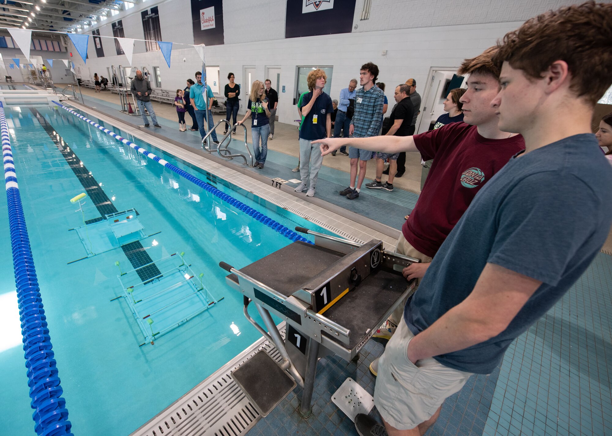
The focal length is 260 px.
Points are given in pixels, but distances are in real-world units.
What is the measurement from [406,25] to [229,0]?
845 centimetres

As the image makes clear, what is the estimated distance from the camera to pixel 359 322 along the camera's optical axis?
979 millimetres

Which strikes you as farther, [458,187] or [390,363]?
[458,187]

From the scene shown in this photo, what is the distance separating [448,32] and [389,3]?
1830 mm

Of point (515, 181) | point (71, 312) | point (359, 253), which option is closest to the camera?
point (515, 181)

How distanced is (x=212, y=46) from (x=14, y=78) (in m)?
29.3

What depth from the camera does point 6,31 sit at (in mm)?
27344

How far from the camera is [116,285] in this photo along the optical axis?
7.80 feet

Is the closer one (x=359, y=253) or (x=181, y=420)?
(x=359, y=253)

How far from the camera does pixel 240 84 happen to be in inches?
457

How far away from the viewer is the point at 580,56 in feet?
1.65

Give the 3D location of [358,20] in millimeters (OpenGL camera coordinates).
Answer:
(1493, 5647, -7316)

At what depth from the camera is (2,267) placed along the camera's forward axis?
2447mm

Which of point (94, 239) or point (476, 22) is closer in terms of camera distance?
point (94, 239)

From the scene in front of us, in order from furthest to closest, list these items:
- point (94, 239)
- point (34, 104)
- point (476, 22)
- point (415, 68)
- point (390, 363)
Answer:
point (34, 104), point (415, 68), point (476, 22), point (94, 239), point (390, 363)

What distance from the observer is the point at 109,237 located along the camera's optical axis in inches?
119

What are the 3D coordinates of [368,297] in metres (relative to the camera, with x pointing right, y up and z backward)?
(0.27, -0.35, -1.11)

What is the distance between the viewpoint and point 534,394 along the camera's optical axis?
1.60 meters

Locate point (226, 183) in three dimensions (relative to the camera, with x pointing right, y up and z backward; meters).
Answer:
(-1.40, 0.61, -4.50)

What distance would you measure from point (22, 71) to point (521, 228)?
3873cm

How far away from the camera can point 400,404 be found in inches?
39.0

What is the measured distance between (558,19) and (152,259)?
10.6ft

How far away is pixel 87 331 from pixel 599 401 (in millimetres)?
3538
